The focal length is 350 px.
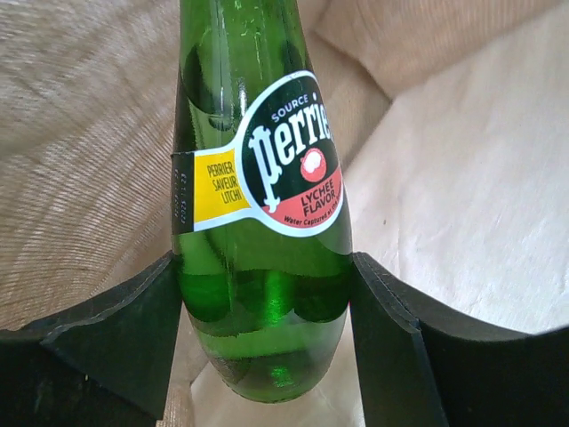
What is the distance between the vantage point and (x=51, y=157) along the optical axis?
180 mm

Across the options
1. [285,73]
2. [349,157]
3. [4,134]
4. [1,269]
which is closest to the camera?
[285,73]

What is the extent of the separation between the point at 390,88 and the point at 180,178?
11.08 inches

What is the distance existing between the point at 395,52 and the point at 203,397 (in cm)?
34.9

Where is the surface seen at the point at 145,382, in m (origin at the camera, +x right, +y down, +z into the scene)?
(-0.039, 0.045, 0.094)

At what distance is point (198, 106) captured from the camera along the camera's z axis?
0.09m

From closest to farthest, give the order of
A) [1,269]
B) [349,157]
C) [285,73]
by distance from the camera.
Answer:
[285,73] → [1,269] → [349,157]

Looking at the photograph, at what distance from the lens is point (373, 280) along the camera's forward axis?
10.9cm

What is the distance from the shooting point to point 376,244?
309 millimetres

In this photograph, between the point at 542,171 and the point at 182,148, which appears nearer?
the point at 182,148

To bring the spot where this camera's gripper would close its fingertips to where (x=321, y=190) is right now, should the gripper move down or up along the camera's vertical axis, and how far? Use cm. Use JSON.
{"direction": "up", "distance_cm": 2.6}

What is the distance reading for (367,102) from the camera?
1.056 feet

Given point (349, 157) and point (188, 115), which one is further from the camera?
point (349, 157)

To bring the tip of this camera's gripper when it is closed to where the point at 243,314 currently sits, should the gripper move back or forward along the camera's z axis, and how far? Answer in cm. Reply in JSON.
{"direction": "back", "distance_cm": 3.8}

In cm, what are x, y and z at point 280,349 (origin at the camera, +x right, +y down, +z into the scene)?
(-0.2, 4.6, 12.1)

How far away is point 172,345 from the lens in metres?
0.12

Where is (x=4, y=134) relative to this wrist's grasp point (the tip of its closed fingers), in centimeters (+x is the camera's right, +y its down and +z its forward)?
(-12.0, -5.6, 0.5)

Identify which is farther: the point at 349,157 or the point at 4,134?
the point at 349,157

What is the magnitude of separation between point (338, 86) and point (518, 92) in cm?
17.5

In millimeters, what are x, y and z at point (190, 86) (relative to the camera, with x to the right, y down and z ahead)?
(-26, -35, 93)

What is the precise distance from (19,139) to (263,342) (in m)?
0.15

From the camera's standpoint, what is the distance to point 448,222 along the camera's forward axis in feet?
1.03

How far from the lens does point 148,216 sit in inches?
11.07

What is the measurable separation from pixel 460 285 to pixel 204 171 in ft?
0.95

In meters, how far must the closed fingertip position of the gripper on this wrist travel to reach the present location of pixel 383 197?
0.19

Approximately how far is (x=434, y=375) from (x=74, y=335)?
6.7cm

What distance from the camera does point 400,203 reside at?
314 millimetres
